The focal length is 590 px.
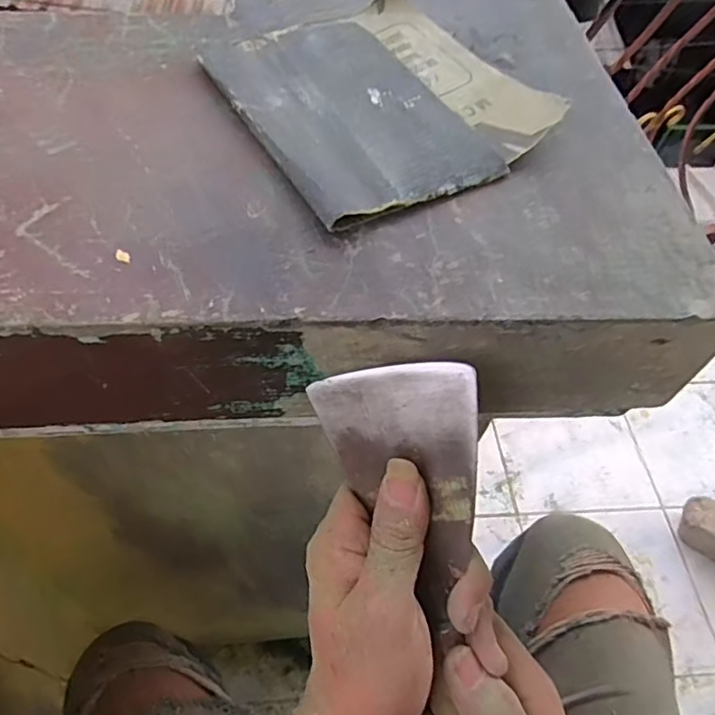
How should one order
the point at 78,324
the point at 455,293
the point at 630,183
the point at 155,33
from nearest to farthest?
1. the point at 78,324
2. the point at 455,293
3. the point at 630,183
4. the point at 155,33

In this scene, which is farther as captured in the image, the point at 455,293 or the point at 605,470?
the point at 605,470

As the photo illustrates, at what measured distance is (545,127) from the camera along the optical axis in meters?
0.274

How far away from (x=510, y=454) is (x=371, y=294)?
1.080m

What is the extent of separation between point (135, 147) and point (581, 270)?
0.195 metres

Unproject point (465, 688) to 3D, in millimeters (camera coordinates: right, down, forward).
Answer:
(43, 134, 235)

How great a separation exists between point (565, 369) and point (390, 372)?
0.254 feet

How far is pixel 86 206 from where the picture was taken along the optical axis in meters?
0.236

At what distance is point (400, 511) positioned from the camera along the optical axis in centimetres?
23.6

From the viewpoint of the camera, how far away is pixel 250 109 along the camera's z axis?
0.890 ft

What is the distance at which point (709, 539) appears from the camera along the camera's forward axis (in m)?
1.113

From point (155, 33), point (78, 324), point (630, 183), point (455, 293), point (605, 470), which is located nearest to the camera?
point (78, 324)

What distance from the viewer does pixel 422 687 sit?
0.219 metres

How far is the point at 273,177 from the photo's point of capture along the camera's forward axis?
0.254m

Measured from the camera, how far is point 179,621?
73.2cm

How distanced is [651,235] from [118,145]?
0.231m

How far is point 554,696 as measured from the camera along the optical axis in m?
0.261

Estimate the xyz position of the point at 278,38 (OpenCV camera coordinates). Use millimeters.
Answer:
(-42, -169, 318)

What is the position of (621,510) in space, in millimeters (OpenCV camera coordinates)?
(513, 299, 1171)

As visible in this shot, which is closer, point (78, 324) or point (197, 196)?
point (78, 324)

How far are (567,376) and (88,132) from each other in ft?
0.776

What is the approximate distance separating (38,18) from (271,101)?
15.1cm
